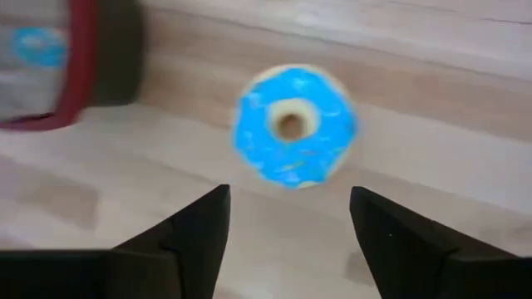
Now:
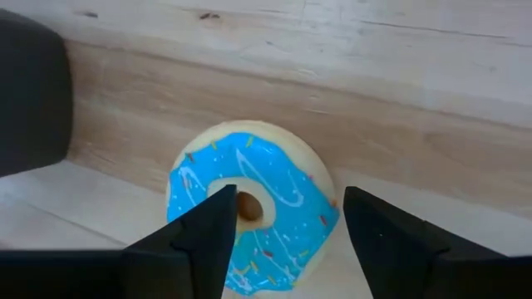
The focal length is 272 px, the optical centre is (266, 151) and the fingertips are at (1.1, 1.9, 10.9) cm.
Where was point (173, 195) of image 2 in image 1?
[243, 114]
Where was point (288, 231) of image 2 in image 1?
[328, 135]
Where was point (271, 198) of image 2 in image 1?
[317, 112]
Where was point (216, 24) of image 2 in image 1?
out of view
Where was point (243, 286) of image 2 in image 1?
[291, 179]
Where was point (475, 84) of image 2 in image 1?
[451, 43]
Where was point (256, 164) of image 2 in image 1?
[308, 88]
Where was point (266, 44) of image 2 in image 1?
[310, 14]
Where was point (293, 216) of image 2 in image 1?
[332, 124]
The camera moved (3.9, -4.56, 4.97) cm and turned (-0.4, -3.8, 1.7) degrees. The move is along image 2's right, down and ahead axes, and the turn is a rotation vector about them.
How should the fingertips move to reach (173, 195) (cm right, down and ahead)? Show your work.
Match in image 1: (243, 114)
Lens distortion: small
Without the rotation = (243, 114) rotated by (0.4, 3.8, -1.7) degrees = (260, 113)
Disparity in x = 260 − 173 = 87 px
Pixels from centre = 260 − 266 = -6 px
Depth = (focal length × move right − pixels from centre × move ahead) ÷ disparity = (272 × 3.9 − (-6) × 4.97) ÷ 87 = (1060.8 − (-29.82)) ÷ 87 = 1090.62 ÷ 87 = 12.5 cm
Right of the camera = (x − centre x) × depth ÷ focal length = (173 − 266) × 12.5 ÷ 272 = -4.3 cm
Down from the camera = (y − centre y) × depth ÷ focal length = (195 − 151) × 12.5 ÷ 272 = 2.0 cm
From the fingertips = (right, down, depth) − fingertips = (-4.3, 2.0, 12.5) − (1.1, 1.9, 10.9) = (-5.4, 0.1, 1.6) cm
Is that point where the fingertips would close? no
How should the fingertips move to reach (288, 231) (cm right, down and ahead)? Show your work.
Match in image 1: (328, 135)
Lens distortion: small
Without the rotation = (328, 135) rotated by (0.4, 3.8, -1.7) degrees = (347, 131)
Disparity in y = 131 − 231 = -100 px
Pixels from centre = 131 − 151 = -20 px
Depth = (focal length × move down − pixels from centre × move ahead) ÷ disparity = (272 × (-4.56) − (-20) × 4.97) ÷ (-100) = (-1240.32 − (-99.4)) ÷ (-100) = -1140.92 ÷ (-100) = 11.4 cm
Right of the camera = (x − centre x) × depth ÷ focal length = (288 − 266) × 11.4 ÷ 272 = 0.9 cm
Down from the camera = (y − centre y) × depth ÷ focal length = (231 − 151) × 11.4 ÷ 272 = 3.4 cm
From the fingertips = (right, down, depth) − fingertips = (0.9, 3.4, 11.4) − (1.1, 1.9, 10.9) = (-0.2, 1.5, 0.5) cm
Is that point where the fingertips would close? maybe
